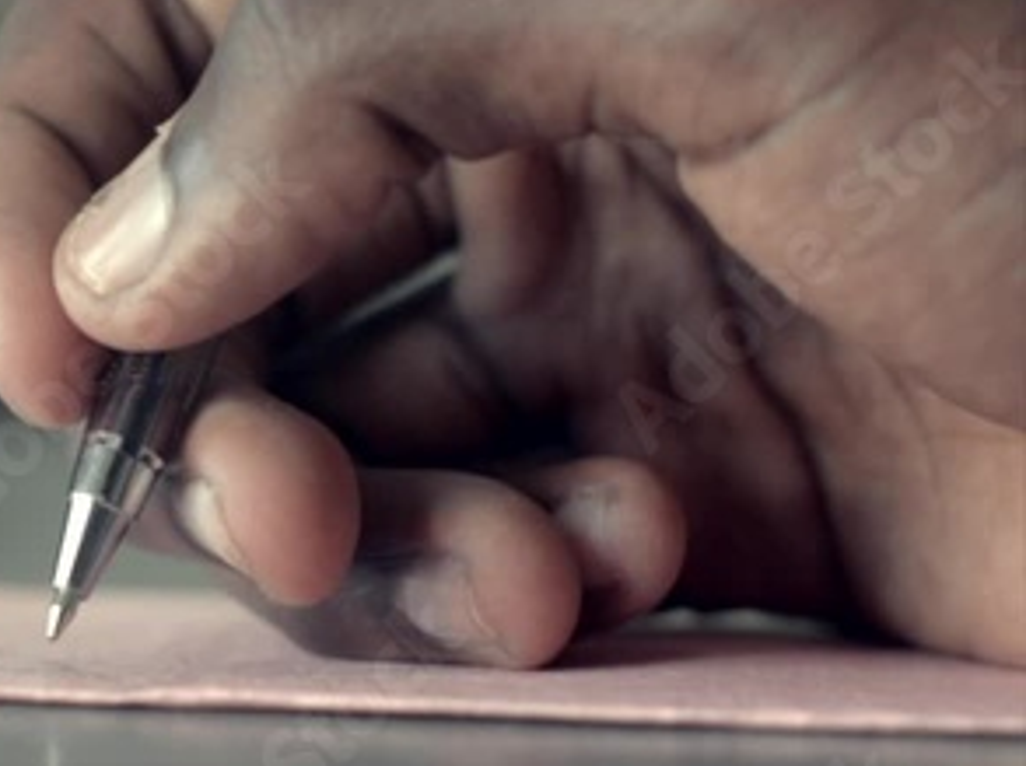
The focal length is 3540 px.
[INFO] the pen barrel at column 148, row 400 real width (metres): 0.010
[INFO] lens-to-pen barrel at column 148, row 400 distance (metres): 0.343
